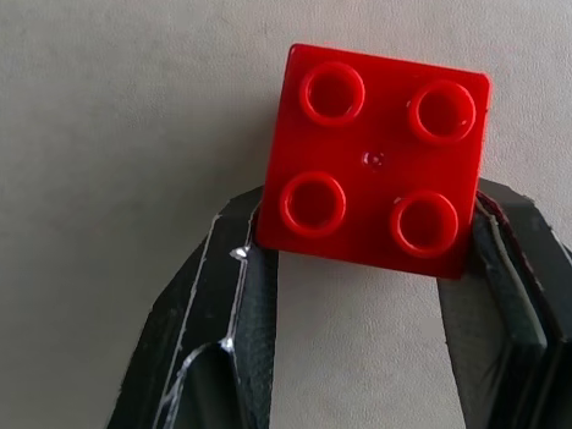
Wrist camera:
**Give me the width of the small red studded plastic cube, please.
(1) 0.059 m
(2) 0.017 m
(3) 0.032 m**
3

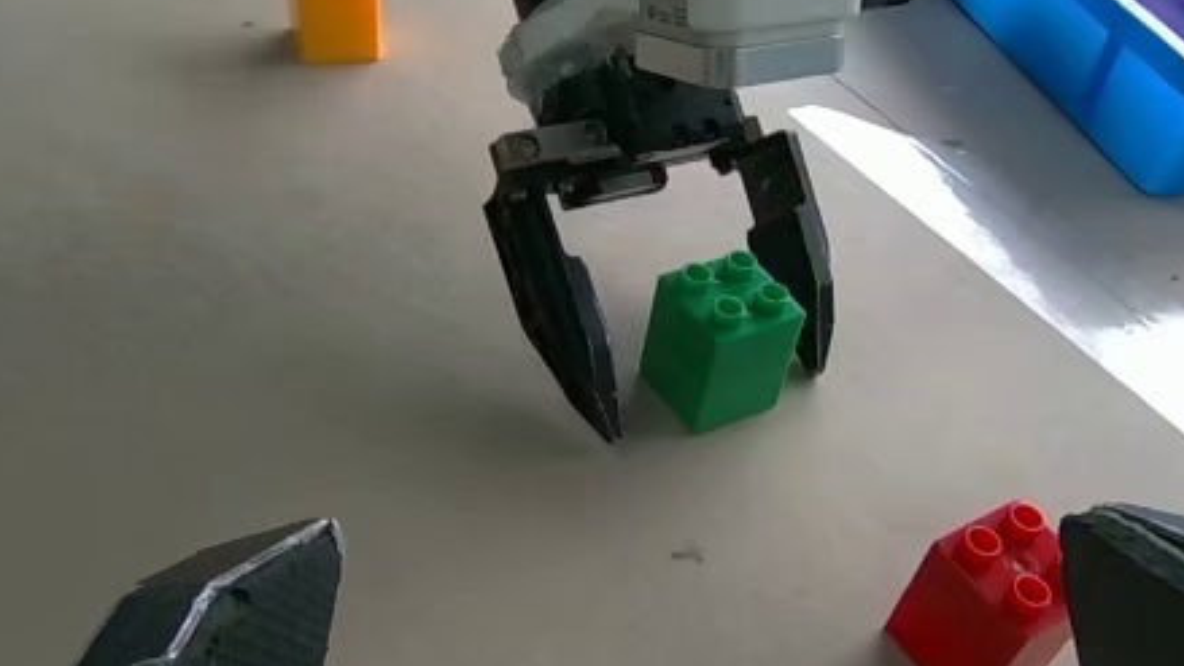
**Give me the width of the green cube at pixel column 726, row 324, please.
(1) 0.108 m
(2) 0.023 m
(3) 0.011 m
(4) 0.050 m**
4

